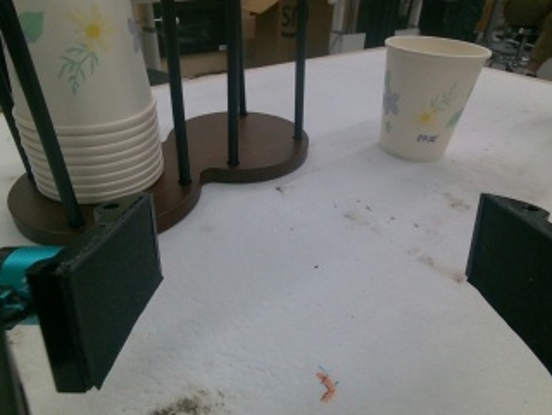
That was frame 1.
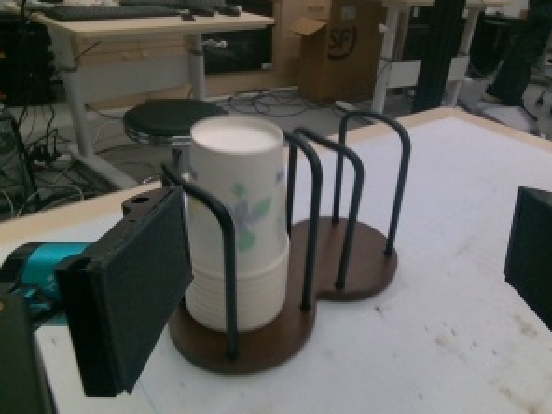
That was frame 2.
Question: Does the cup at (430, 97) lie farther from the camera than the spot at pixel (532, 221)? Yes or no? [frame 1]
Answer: Yes

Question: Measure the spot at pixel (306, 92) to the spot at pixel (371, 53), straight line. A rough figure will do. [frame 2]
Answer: 51 cm

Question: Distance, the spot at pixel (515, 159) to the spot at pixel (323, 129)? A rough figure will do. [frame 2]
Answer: 179 cm

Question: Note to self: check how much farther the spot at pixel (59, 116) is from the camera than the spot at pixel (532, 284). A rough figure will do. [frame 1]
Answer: 10 cm

